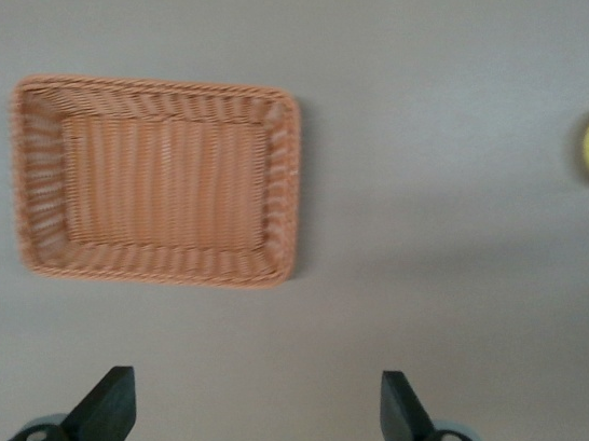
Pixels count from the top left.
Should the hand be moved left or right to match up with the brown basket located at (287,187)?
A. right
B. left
A. right
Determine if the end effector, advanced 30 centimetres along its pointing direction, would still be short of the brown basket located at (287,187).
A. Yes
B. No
A. Yes
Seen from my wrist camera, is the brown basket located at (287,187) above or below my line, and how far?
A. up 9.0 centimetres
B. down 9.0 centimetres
A. up 9.0 centimetres
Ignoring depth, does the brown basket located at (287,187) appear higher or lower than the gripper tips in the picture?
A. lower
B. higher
B. higher
